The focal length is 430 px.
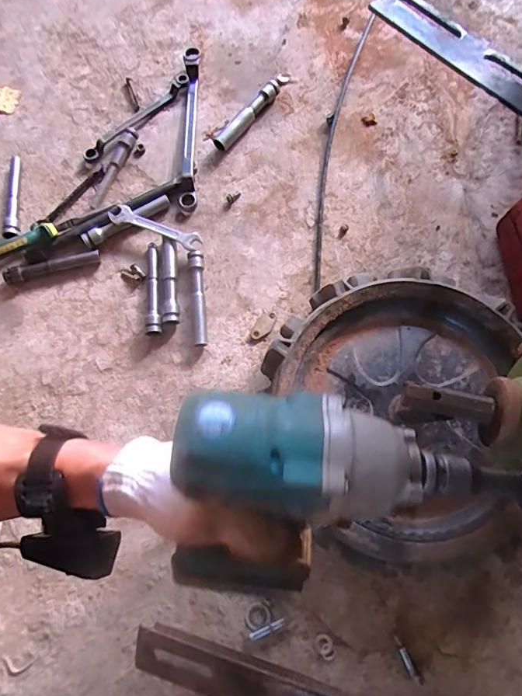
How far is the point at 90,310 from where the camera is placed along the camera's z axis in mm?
589

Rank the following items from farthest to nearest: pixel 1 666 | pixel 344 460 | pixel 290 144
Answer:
pixel 290 144
pixel 1 666
pixel 344 460

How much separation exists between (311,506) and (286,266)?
1.383ft

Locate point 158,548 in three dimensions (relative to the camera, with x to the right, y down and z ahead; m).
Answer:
(-0.124, 0.241, 0.526)

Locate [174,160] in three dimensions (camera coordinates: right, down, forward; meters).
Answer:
(-0.128, -0.277, 0.628)

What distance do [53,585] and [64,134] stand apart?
62.5 centimetres

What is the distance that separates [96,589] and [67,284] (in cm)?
39.1

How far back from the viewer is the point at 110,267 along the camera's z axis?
0.602 meters

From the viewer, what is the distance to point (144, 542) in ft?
1.732

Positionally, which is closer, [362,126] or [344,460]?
[344,460]

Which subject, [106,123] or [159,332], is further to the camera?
[106,123]

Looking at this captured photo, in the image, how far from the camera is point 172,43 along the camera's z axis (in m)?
0.677

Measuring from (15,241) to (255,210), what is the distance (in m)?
0.327

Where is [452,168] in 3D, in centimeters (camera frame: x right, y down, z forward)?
(28.0, -26.2, 63.1)

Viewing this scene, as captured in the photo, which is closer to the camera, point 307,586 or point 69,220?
point 307,586

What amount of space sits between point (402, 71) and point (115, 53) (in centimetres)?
45.5

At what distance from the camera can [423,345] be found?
53.3 centimetres

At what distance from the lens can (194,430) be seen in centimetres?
22.3

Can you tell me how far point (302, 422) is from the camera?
22.8 cm

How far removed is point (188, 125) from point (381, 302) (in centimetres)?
39.0

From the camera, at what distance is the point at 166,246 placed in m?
0.586

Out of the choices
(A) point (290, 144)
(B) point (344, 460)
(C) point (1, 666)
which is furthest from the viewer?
(A) point (290, 144)

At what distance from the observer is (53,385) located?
0.565m
